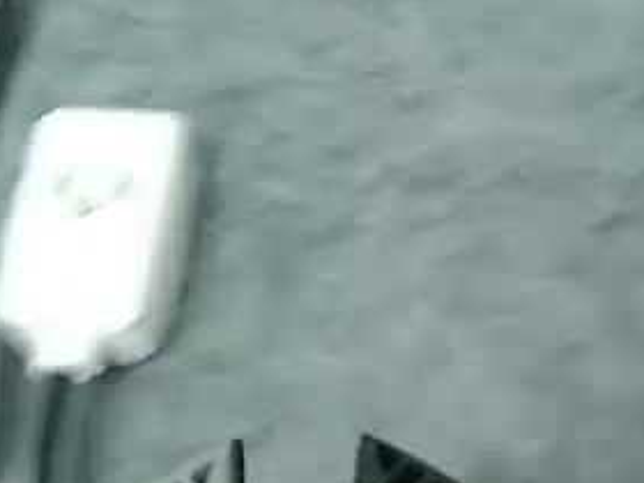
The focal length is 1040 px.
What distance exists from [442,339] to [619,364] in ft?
0.106

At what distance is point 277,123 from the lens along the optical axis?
221 millimetres

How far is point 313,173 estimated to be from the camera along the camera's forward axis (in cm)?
21.3

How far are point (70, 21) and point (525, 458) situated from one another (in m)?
0.141

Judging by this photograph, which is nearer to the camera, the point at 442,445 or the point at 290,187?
the point at 442,445

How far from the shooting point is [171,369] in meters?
0.190

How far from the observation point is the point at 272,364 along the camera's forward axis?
0.623 ft

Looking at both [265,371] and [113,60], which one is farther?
[113,60]

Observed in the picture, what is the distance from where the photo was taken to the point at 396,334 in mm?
192

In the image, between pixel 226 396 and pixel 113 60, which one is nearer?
pixel 226 396

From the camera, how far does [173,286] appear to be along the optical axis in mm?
196

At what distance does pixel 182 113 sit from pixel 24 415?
0.073 metres

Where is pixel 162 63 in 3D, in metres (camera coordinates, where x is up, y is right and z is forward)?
(0.039, -0.035, 0.231)

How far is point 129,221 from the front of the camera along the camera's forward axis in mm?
184

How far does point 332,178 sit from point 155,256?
0.044 meters

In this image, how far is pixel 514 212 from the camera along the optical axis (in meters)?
0.206

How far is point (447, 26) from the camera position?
0.766ft

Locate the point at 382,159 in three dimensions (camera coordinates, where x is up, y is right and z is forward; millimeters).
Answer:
(17, 13, 214)

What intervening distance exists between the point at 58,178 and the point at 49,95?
0.044 meters

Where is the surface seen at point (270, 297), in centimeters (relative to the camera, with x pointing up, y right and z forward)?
(-1.1, -1.0, 19.7)
